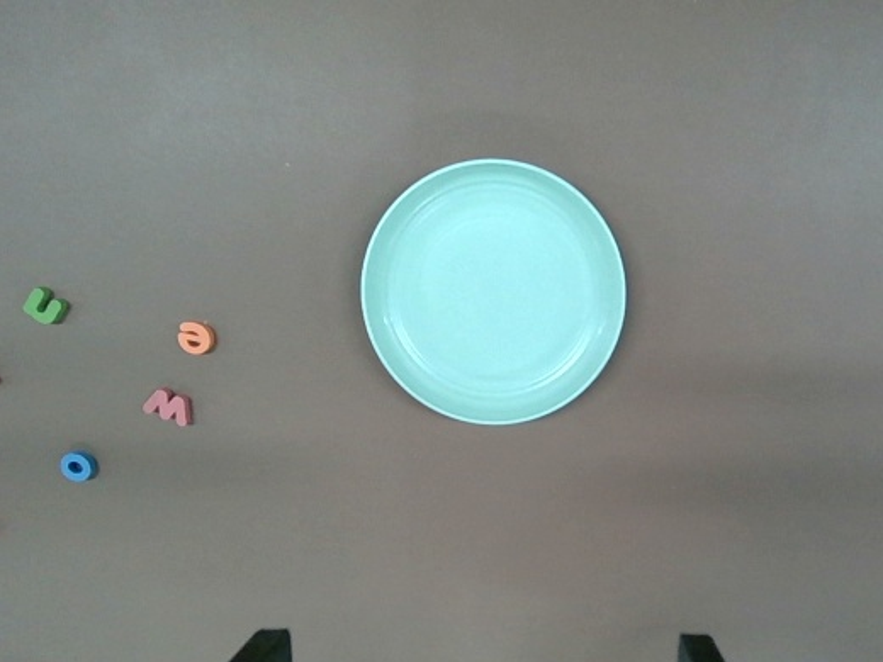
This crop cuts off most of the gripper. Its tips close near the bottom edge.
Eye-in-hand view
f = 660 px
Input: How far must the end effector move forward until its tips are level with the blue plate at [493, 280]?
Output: about 14 inches
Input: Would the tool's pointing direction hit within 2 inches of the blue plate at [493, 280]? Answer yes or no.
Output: no
